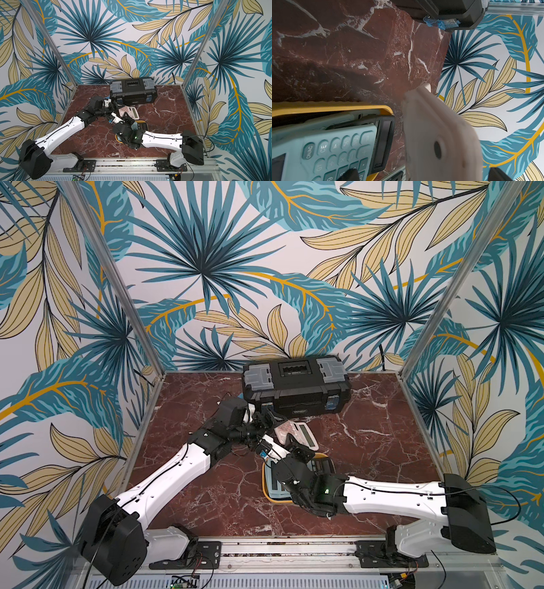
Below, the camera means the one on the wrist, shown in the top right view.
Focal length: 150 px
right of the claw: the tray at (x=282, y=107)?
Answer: Nope
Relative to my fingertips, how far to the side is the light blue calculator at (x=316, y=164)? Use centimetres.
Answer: My estimate is 12.3 centimetres to the left.
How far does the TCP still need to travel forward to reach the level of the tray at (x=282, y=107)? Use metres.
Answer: 0.063 metres ahead.
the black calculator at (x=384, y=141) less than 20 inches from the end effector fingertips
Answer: Yep
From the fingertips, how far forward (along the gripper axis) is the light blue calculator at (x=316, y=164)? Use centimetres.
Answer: Around 5.2 centimetres to go.
